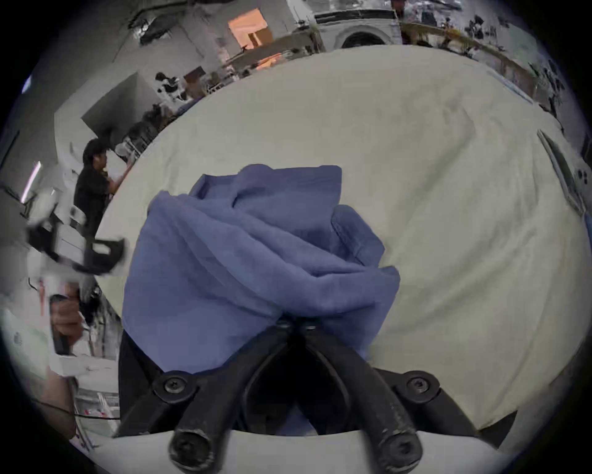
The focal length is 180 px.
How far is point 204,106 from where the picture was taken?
0.533 meters

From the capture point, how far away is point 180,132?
0.446 metres
